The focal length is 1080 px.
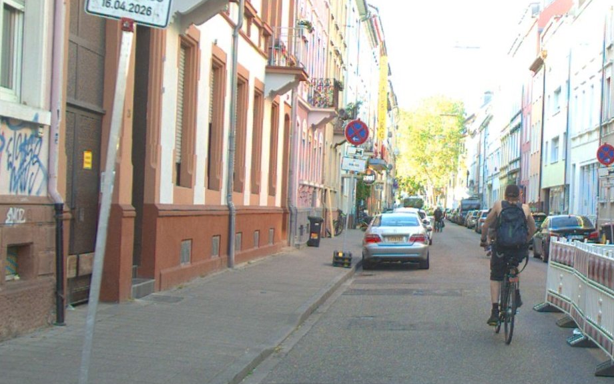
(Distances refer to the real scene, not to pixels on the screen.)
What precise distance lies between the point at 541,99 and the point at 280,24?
4432 cm

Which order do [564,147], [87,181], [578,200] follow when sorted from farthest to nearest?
[564,147] > [578,200] > [87,181]

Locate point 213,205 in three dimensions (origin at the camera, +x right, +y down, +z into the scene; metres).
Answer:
(-1.71, 0.24, 20.45)

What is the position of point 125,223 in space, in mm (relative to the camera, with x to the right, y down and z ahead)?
(-2299, 390, 14251)

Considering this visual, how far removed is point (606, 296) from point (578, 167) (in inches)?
1740

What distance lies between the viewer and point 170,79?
16.6 m

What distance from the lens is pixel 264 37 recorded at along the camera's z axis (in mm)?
25962

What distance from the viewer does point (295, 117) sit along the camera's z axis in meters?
32.2

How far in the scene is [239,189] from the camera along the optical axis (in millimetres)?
24007

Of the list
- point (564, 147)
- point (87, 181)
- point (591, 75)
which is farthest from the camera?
point (564, 147)

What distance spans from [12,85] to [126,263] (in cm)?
371

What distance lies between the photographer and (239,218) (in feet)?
75.2

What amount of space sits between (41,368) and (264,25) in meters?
17.2

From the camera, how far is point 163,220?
16.2 metres

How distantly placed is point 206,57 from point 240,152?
508 cm

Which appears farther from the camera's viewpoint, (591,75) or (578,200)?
(578,200)

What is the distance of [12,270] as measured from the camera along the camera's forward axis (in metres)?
10.9

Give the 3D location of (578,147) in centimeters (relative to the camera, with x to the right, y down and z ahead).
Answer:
(1384, -219, 5385)

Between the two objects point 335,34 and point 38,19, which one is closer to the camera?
point 38,19

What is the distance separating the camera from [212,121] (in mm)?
19974

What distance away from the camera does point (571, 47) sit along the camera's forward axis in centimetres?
5650

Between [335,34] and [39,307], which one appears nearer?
[39,307]

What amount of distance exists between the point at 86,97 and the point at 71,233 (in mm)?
1983
